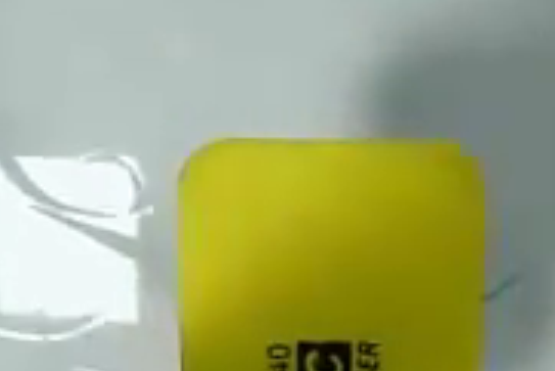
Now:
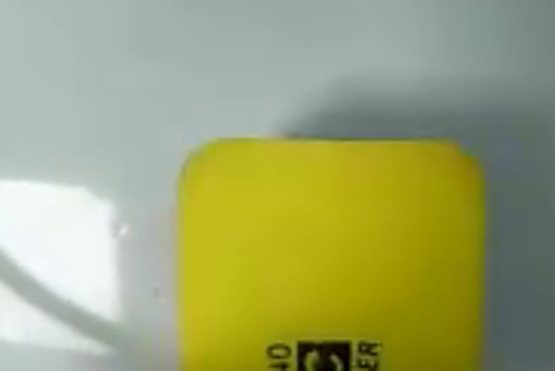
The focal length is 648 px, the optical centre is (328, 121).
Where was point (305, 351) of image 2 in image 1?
moved
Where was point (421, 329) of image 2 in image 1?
moved
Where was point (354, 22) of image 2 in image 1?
out of view
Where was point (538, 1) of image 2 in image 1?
[513, 369]
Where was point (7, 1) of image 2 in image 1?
[119, 367]
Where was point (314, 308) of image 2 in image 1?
moved
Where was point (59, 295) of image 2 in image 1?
out of view
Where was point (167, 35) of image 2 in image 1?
out of view
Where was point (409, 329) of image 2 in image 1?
moved
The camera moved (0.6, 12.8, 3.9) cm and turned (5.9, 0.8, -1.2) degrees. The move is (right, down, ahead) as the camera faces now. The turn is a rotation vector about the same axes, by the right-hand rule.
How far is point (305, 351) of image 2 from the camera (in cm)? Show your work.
Match in image 1: it moved, so can't triangulate
Depth by eye ≈ 9.1 cm
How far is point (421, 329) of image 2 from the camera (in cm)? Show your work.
Match in image 1: it moved, so can't triangulate
Depth by eye ≈ 9.2 cm
